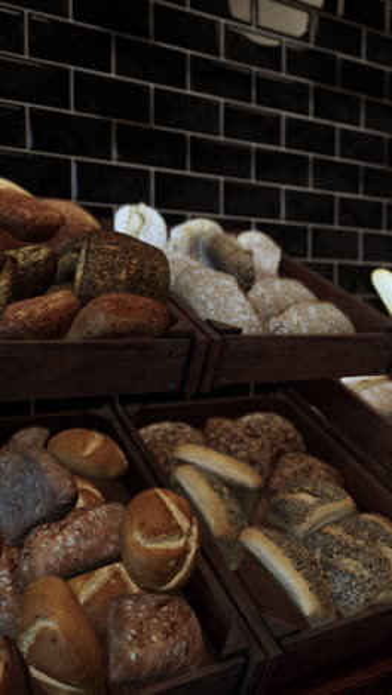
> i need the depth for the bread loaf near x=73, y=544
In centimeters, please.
62.3 cm
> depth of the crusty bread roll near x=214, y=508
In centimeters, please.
71.2 cm
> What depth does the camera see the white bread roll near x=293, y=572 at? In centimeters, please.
65.9 cm
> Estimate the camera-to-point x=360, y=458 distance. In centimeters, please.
84.8 cm
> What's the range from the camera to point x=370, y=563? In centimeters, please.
68.2 cm
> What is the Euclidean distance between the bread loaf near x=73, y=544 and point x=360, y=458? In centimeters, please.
37.8 cm
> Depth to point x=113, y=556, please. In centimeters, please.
63.8 cm
